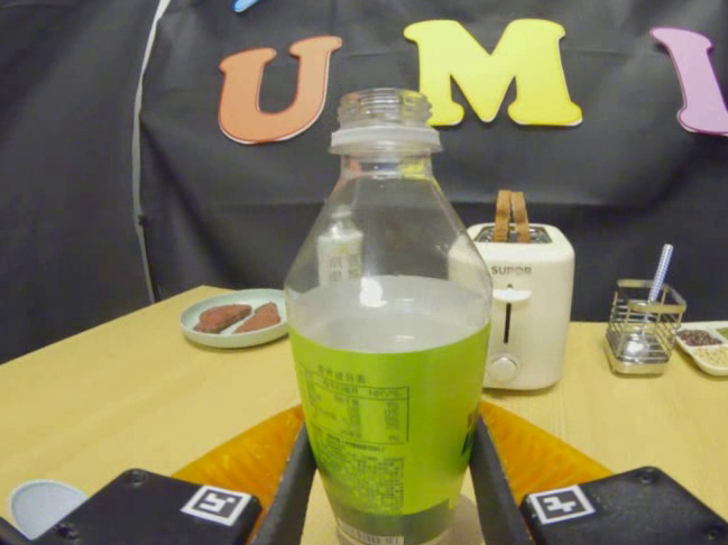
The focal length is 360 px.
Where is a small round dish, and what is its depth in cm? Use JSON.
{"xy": [254, 297], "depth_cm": 62.9}
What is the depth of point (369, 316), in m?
0.09
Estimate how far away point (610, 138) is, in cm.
52.5
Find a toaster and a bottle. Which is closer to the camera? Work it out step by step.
Toaster: at (533, 267), depth: about 33.5 cm
Bottle: at (388, 314), depth: about 9.3 cm
Compare the depths: 9.3 < 33.5
Closer to the camera: bottle
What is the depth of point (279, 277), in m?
0.75
